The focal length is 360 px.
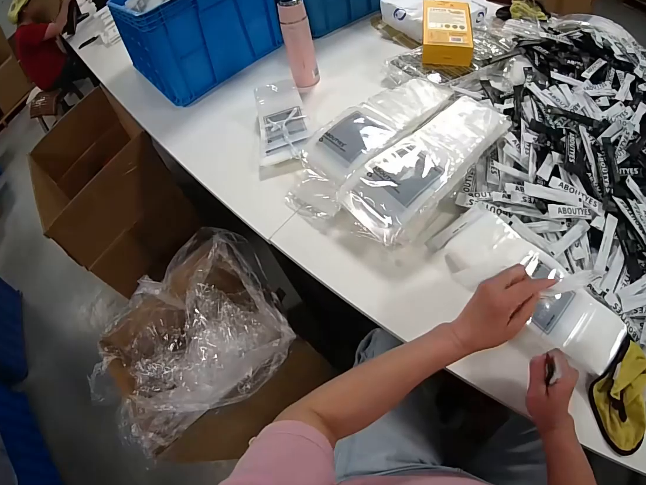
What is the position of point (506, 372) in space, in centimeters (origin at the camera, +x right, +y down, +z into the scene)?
(25.5, 19.7, 44.9)

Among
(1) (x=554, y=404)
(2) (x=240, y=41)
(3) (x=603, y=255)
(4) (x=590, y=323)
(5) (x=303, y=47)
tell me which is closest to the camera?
(1) (x=554, y=404)

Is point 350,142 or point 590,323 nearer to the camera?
point 590,323

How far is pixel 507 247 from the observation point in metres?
0.50

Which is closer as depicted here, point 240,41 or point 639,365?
point 639,365

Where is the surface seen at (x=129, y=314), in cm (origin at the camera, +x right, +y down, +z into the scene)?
(-49.0, 18.6, 79.5)

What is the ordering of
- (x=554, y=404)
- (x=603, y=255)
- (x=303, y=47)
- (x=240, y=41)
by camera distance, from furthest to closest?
(x=240, y=41), (x=303, y=47), (x=603, y=255), (x=554, y=404)

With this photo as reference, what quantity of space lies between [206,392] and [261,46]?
3.069 ft

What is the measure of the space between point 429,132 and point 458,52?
1.031 feet

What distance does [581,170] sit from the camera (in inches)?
20.76

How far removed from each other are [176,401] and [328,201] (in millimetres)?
511

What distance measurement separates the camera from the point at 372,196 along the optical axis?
1.799 feet

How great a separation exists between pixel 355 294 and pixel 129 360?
57.5 centimetres

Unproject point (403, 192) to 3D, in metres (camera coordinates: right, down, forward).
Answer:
(0.123, -0.076, 0.540)

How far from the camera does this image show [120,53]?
4.493 feet

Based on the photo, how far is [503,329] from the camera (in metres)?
0.36

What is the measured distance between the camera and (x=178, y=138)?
2.834 feet

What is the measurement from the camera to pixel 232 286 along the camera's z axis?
37.59 inches

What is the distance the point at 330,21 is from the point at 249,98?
407mm

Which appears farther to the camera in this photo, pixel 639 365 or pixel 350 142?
pixel 350 142

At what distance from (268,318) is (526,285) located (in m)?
0.51

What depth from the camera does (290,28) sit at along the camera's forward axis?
2.463 feet

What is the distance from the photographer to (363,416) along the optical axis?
358 mm
